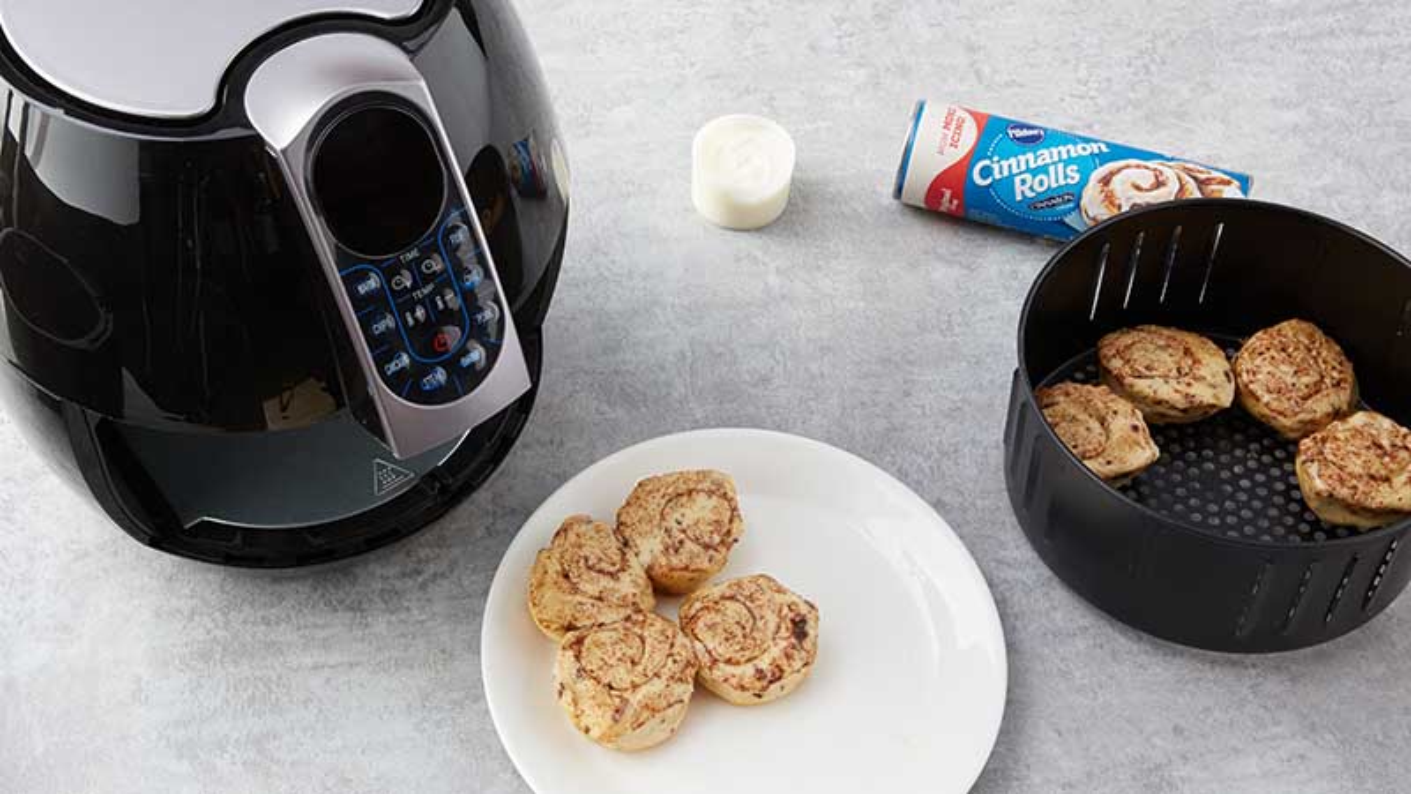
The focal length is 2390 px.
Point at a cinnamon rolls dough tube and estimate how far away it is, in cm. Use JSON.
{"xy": [1039, 172], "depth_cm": 136.9}
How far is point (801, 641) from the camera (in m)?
1.160
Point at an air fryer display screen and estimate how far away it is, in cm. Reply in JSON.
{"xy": [378, 180], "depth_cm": 100.9}
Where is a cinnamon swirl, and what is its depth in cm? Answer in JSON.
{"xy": [752, 639], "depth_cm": 115.9}
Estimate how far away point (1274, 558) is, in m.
1.117
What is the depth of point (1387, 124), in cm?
146.5
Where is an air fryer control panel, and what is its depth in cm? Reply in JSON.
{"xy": [429, 313], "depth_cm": 103.2}
